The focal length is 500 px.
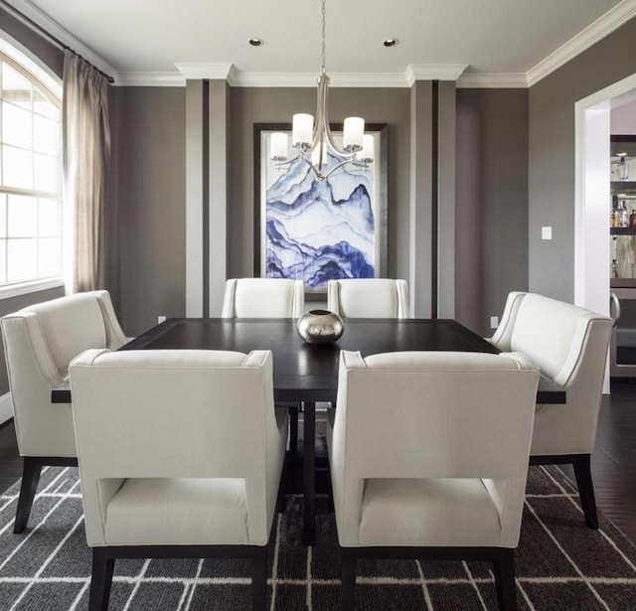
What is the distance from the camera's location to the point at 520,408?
126 cm

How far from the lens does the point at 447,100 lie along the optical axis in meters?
4.39

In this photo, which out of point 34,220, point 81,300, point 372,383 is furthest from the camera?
point 34,220

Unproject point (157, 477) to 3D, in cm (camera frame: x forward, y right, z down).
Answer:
(131, -42, 45)

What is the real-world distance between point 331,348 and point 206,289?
2.62 m

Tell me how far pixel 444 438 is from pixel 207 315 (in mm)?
3562

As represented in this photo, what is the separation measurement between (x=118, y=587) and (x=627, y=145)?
15.2ft

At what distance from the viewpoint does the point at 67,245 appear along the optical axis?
3879 mm

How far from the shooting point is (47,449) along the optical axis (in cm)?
187

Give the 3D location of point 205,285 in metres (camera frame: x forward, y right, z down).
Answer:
(4.50, -1.01, -0.18)

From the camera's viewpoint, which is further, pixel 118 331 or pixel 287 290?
pixel 287 290

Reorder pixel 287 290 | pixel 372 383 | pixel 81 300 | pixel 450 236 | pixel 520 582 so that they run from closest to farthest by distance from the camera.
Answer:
pixel 372 383 → pixel 520 582 → pixel 81 300 → pixel 287 290 → pixel 450 236

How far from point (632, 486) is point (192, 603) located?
205 centimetres

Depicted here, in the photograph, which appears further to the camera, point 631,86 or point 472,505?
point 631,86

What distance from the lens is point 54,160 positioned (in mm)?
4020

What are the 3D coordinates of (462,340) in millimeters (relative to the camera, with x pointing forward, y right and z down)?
(2303, 660, 159)

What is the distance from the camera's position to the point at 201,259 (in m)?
4.44

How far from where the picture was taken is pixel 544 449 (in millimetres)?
1899

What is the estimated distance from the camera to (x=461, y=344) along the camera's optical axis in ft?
7.25

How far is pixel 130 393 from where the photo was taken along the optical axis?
4.08 feet

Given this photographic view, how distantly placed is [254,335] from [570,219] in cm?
294

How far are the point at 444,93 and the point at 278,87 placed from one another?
148cm

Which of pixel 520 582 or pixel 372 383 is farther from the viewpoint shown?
pixel 520 582
